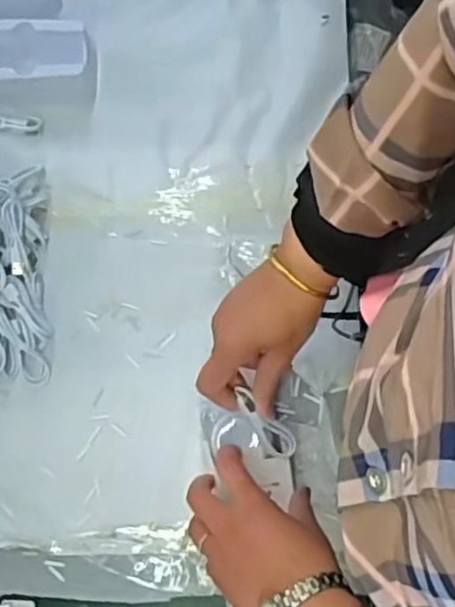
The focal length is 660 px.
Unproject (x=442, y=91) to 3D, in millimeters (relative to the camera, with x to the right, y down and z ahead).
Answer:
(121, -120, 370)

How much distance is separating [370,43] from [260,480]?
0.76 m

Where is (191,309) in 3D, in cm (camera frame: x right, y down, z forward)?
(-3.7, 0.6, 67.2)

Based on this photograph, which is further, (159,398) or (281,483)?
(159,398)

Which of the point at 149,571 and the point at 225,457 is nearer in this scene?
the point at 225,457

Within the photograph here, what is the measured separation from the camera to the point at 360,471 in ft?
1.12

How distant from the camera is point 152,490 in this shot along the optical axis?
2.096 ft

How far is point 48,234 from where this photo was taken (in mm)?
674

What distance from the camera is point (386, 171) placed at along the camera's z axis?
1.376 feet

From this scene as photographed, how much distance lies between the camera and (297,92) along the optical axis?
0.71m

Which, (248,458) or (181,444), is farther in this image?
(181,444)

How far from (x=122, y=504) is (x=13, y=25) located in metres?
0.49

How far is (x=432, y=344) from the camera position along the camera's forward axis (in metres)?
0.24

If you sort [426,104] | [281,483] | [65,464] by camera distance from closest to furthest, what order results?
1. [426,104]
2. [281,483]
3. [65,464]

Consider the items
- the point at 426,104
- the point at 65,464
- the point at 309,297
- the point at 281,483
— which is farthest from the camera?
the point at 65,464

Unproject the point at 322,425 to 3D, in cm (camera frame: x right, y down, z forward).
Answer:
(9.2, 11.7, 64.5)

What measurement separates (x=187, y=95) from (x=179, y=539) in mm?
453

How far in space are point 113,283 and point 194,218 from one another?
107mm

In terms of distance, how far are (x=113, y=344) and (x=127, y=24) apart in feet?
1.16

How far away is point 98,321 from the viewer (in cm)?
66.8

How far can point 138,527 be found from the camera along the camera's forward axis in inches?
24.94

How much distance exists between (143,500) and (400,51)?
459 millimetres

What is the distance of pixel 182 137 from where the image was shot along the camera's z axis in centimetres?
70.1
